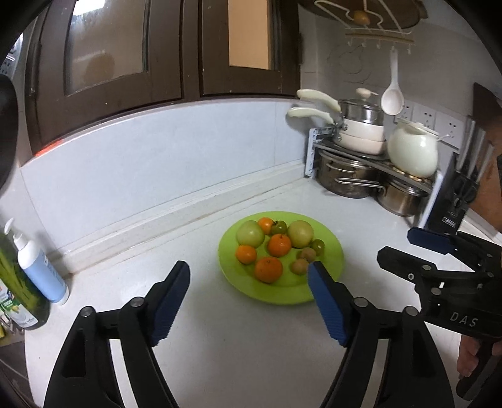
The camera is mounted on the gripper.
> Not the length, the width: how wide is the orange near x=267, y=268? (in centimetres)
4.2
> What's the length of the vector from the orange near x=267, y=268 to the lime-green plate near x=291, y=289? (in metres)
0.049
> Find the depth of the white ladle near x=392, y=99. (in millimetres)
354
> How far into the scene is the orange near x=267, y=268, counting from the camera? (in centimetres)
27.1
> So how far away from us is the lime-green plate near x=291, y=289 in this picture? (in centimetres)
26.4
